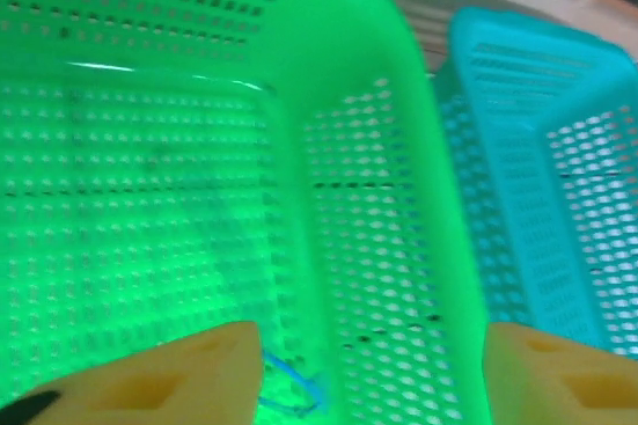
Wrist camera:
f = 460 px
Prompt: Which is true of the green basket at pixel (222, 153) compared with the teal basket at pixel (593, 257): it is farther from the camera, or it is closer to the camera?
Response: closer

Prompt: is the claw on the right of the teal basket at pixel (593, 257)?
Response: no

Prompt: Based on the image, should the gripper go left or right to approach the green basket at pixel (222, 153)?
Response: left

Prompt: Down or up in the picture: which way must the green basket at pixel (222, 153) go to end up at the teal basket at pixel (593, 257)?
Response: down

